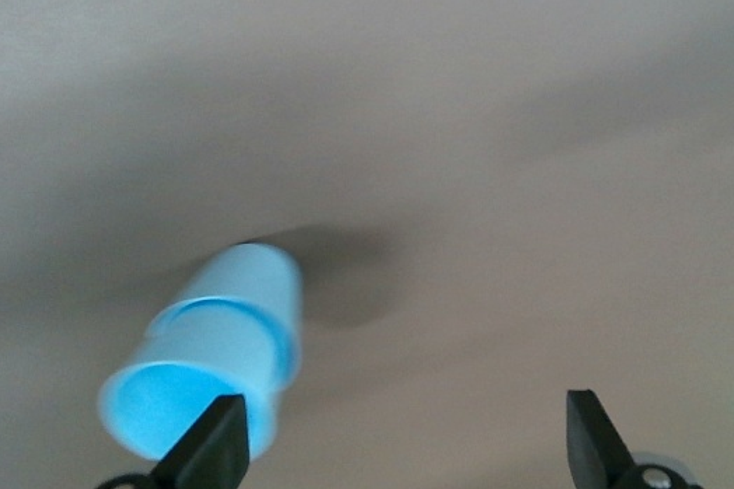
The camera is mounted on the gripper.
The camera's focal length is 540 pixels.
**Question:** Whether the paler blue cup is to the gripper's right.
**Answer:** no

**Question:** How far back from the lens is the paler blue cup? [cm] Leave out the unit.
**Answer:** 24.8

